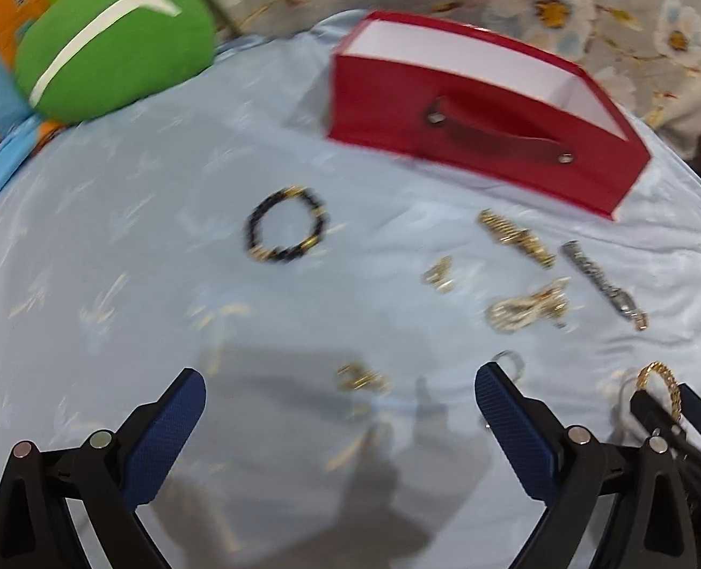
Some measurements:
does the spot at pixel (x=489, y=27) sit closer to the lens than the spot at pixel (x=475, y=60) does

No

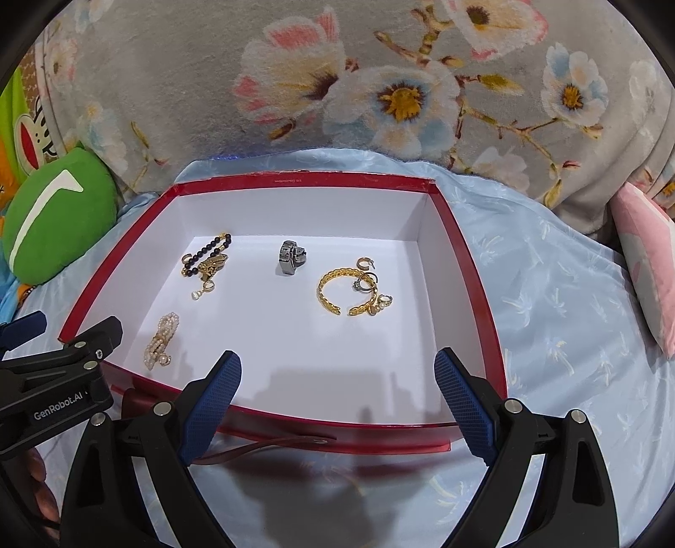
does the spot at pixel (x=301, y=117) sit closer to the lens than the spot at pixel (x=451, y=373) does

No

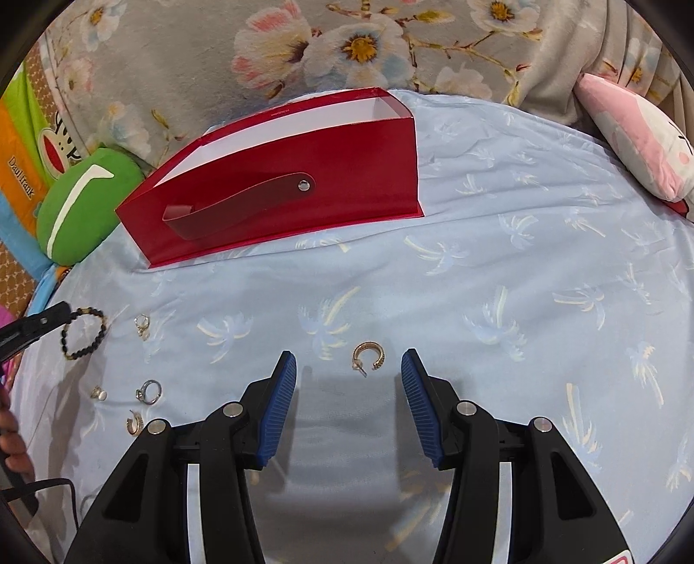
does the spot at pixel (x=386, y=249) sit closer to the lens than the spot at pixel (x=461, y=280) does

No

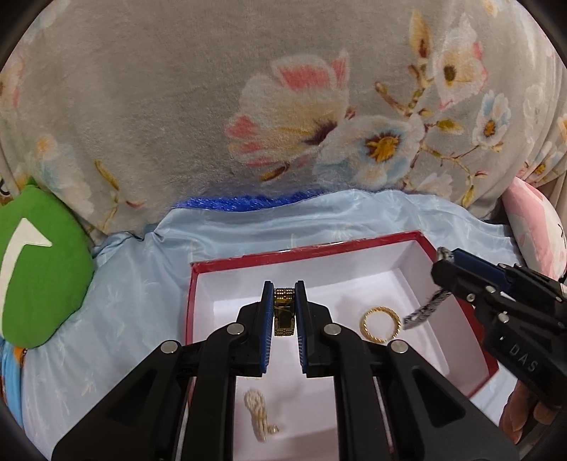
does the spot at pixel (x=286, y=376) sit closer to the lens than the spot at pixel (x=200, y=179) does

Yes

